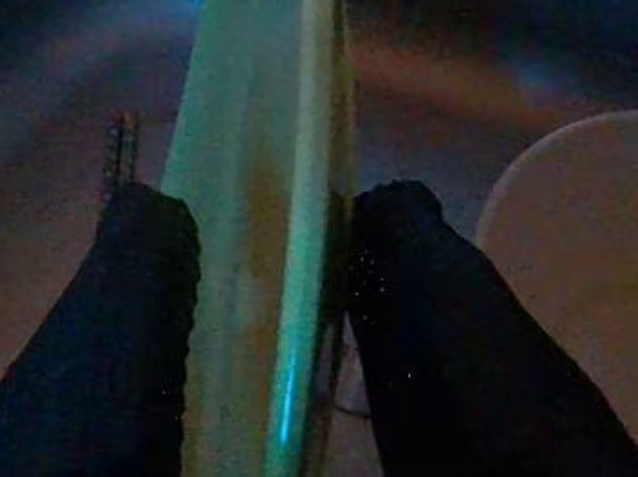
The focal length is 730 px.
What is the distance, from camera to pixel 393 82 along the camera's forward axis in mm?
366

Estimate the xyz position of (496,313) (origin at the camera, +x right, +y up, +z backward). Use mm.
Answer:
(17, -7, -75)

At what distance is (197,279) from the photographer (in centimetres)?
9.1

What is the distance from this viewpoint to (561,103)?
0.36 meters

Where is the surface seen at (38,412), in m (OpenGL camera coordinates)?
(-0.025, -0.015, -0.063)

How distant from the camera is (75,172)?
0.33 meters

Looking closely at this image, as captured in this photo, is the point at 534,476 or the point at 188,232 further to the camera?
the point at 188,232

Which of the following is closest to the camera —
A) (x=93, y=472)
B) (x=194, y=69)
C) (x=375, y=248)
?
(x=93, y=472)

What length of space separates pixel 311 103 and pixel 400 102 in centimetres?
29.6

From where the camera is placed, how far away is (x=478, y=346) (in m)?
0.07

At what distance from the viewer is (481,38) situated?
0.36m

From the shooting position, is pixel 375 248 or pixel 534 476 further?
pixel 375 248

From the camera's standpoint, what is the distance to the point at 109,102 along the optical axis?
35.5cm

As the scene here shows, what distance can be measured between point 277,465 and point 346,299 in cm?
2.4

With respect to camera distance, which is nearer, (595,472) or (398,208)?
(595,472)

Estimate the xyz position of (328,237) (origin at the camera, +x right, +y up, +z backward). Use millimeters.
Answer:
(1, 0, -76)

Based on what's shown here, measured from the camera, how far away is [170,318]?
2.94 inches

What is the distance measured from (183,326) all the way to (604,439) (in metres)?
0.04

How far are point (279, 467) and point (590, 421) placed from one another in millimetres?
28

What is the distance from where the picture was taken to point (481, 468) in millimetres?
68

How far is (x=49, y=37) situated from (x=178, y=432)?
13.17 inches

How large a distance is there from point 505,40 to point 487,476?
32.0 cm

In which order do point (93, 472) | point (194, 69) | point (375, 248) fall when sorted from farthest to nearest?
1. point (194, 69)
2. point (375, 248)
3. point (93, 472)
